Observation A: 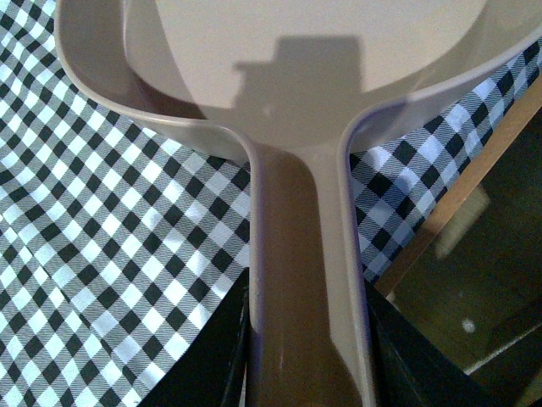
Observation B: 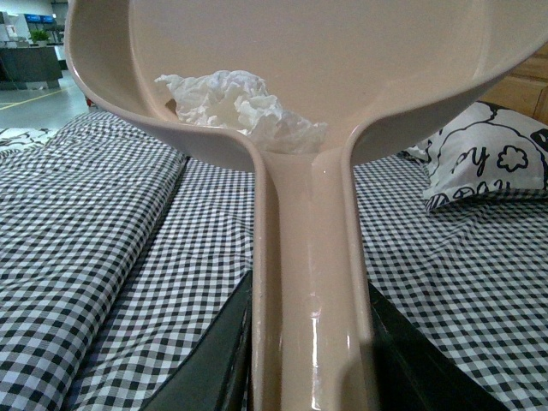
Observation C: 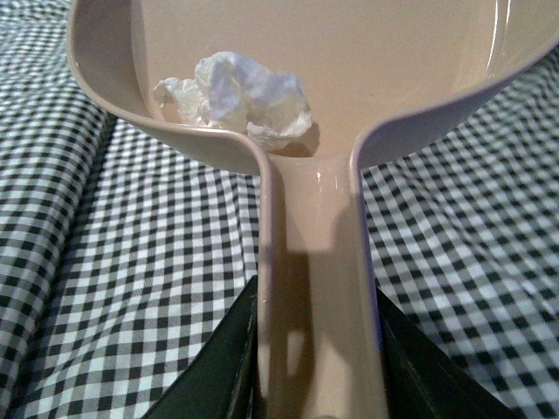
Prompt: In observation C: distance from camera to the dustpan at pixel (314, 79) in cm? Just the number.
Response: 17.4

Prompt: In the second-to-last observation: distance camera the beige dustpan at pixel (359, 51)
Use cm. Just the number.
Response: 17.6

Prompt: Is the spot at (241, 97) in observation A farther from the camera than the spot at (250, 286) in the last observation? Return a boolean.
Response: true

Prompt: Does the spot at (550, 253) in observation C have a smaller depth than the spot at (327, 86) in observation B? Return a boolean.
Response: false

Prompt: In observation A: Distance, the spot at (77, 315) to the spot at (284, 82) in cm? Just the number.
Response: 17.5

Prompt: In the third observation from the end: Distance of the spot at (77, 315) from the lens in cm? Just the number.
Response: 19.4

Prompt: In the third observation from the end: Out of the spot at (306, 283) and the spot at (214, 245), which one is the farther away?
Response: spot at (214, 245)

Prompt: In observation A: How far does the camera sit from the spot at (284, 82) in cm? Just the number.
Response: 17.5

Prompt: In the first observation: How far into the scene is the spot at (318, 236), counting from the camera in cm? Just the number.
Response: 10.1

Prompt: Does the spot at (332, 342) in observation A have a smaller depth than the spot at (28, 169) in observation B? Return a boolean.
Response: true

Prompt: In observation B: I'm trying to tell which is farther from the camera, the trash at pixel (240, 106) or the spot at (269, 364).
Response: trash at pixel (240, 106)

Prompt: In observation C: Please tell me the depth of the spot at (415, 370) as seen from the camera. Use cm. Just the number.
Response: 6.9

